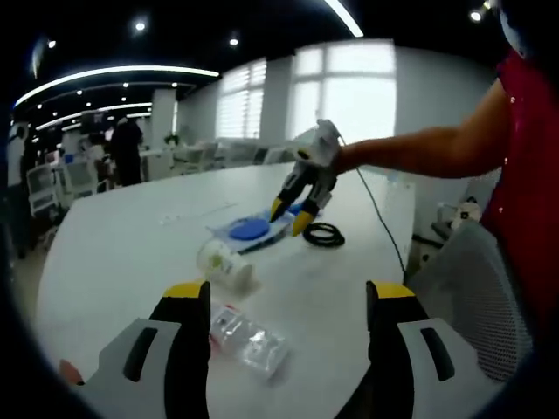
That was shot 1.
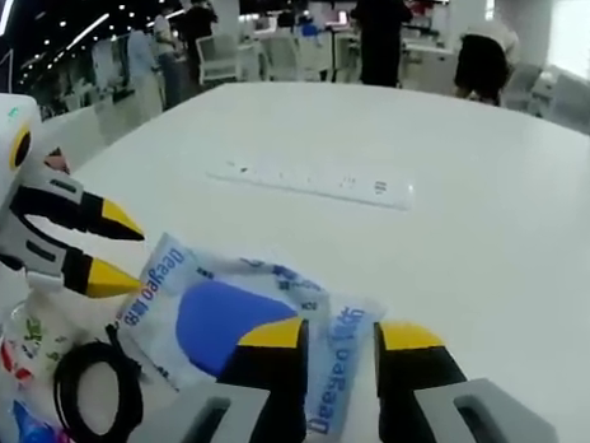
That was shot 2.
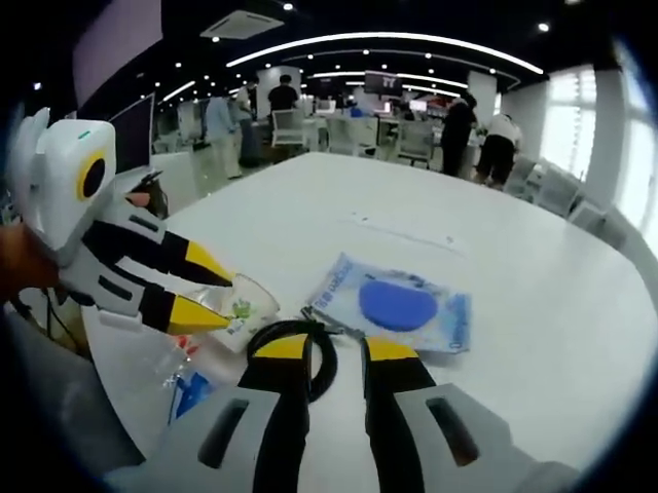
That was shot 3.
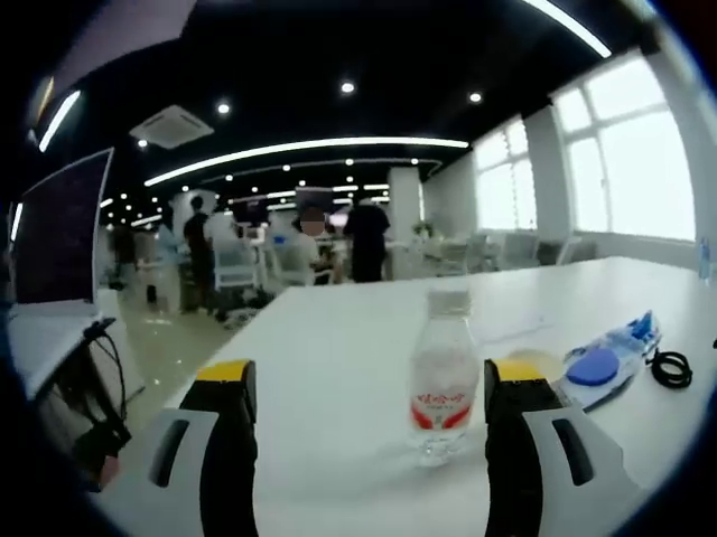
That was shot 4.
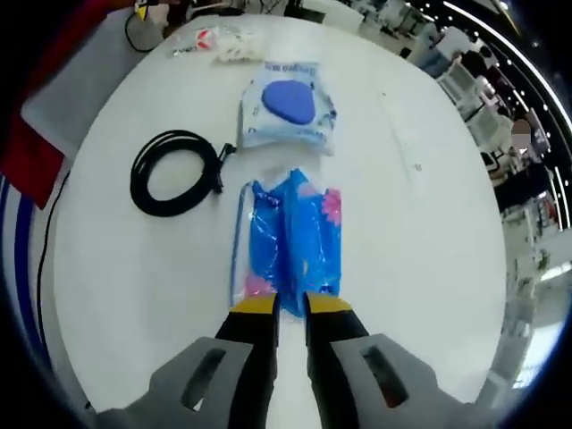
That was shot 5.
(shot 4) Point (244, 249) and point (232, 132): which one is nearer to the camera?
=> point (244, 249)
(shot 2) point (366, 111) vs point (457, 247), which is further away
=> point (366, 111)
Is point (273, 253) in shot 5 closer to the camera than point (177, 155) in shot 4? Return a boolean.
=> true
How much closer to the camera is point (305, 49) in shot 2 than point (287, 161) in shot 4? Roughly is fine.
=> 219cm
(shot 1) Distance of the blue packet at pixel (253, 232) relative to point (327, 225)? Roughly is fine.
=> about 21cm
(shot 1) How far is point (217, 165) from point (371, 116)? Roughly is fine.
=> about 236cm
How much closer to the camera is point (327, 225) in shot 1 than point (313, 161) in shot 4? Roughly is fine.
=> 417cm
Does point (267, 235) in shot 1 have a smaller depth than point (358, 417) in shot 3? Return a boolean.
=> false
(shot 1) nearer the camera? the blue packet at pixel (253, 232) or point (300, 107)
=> the blue packet at pixel (253, 232)
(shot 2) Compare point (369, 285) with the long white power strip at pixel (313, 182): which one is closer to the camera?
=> point (369, 285)
